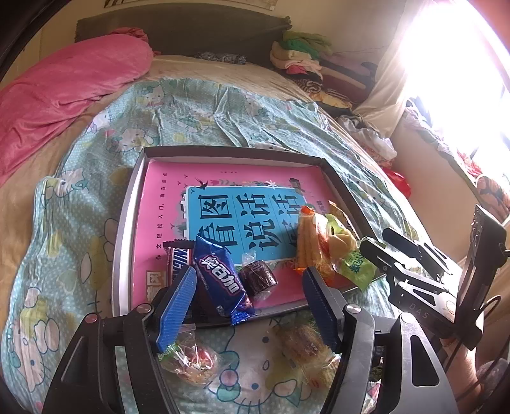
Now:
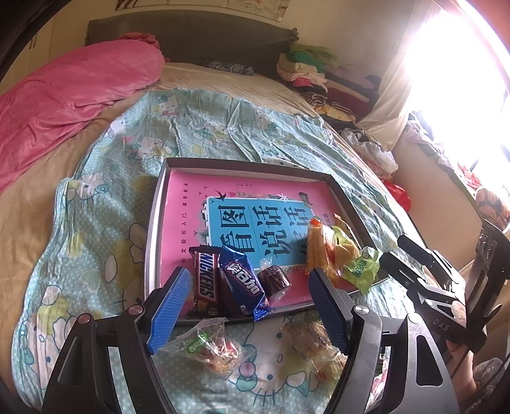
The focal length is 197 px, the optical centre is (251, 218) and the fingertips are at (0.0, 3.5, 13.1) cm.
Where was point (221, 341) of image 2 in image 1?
[192, 350]
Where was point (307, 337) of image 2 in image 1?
[297, 343]
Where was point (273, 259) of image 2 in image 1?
[257, 253]
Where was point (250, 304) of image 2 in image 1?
[227, 305]
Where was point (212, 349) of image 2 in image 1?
[180, 360]
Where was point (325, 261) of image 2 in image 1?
[318, 255]
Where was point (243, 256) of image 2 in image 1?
[222, 249]
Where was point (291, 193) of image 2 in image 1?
[281, 179]
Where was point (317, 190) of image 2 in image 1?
[311, 176]
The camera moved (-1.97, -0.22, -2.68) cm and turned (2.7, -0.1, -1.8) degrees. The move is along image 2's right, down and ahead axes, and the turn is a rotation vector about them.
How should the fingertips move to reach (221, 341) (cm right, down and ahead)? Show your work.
Same point in image 1: (192, 350)
Lens distortion: too large to triangulate
Depth by eye ≈ 12.9 cm
Right of the camera ≈ -2.3 cm
Down from the camera ≈ 9.4 cm
From the fingertips = (right, down, depth) - fingertips = (-2.3, 9.4, 12.9) - (0.0, 3.5, 13.1) = (-2.3, 5.9, -0.2) cm
Would closing now pinch that exact spot? no
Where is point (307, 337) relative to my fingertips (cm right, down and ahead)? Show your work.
Same point in image 1: (297, 343)
Lens distortion: large, but it has little effect on this depth
Without the rotation = (297, 343) rotated by (-2.7, 0.1, 1.8) degrees = (295, 358)
Shift in y = 358 - 337 = 21 px
Pixels from centre = 358 - 218 = 140 px
Depth = (focal length × move down - pixels from centre × move ahead) / shift = (197 × (-0.22) - 140 × (-2.68)) / 21 = (-43.34 - (-375.2)) / 21 = 331.86 / 21 = 15.8 cm
Right of the camera ≈ 5.4 cm
Down from the camera ≈ 11.4 cm
From the fingertips = (right, down, depth) - fingertips = (5.4, 11.4, 15.8) - (0.0, 3.5, 13.1) = (5.4, 7.9, 2.7) cm
Would closing now pinch that exact spot? no
